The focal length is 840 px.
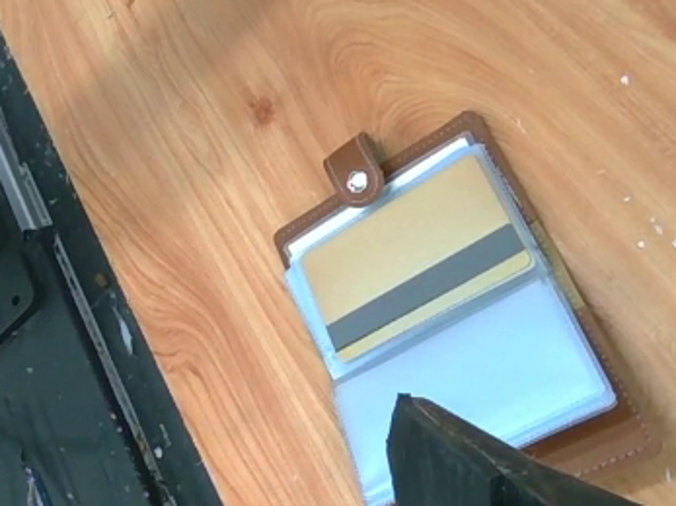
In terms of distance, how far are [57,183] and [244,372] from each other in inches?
7.22

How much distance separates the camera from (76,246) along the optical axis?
46.2 cm

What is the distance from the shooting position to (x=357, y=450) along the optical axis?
0.32 m

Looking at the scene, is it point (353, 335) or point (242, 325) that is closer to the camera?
point (353, 335)

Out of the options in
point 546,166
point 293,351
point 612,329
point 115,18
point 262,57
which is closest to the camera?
point 612,329

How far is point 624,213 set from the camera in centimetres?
33.3

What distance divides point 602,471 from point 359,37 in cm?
22.0

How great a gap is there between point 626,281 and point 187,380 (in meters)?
0.20

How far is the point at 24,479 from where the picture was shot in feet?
1.39

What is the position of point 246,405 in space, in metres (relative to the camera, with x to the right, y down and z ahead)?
(-0.042, 0.070, 0.381)

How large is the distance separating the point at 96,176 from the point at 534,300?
258 millimetres

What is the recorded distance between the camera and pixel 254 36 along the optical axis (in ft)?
1.43

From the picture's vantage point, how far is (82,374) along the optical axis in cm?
42.9

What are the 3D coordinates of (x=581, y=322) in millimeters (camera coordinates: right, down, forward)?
(83, 25, 312)

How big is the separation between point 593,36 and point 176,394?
23.7 centimetres

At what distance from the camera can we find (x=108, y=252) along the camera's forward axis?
44.5cm

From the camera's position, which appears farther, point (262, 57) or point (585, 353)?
point (262, 57)

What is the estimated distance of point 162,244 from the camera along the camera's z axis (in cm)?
42.9

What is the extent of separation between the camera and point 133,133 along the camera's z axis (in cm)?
45.9

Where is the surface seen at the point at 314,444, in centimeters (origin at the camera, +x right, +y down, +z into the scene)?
(-1.1, 8.3, 36.1)

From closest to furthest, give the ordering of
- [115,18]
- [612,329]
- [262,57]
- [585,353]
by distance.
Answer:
[585,353]
[612,329]
[262,57]
[115,18]

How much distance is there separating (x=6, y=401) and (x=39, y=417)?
0.091 feet

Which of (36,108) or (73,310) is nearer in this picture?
(73,310)
